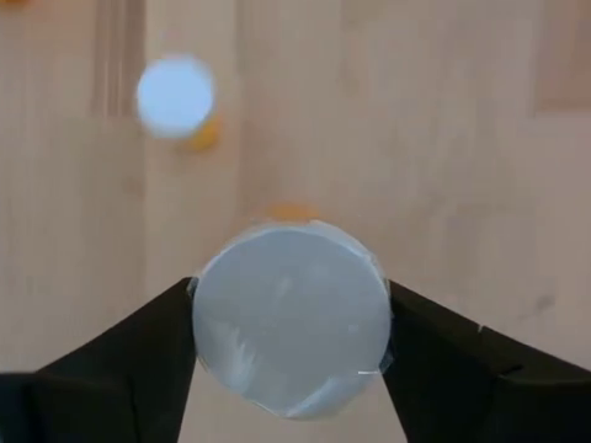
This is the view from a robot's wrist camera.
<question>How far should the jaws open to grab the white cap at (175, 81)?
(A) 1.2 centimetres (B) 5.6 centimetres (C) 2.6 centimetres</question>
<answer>C</answer>
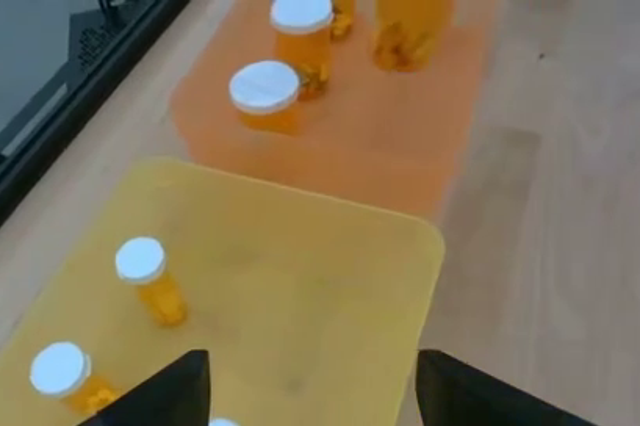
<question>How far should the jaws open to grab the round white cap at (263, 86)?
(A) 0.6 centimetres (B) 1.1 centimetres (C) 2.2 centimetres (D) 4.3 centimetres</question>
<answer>D</answer>
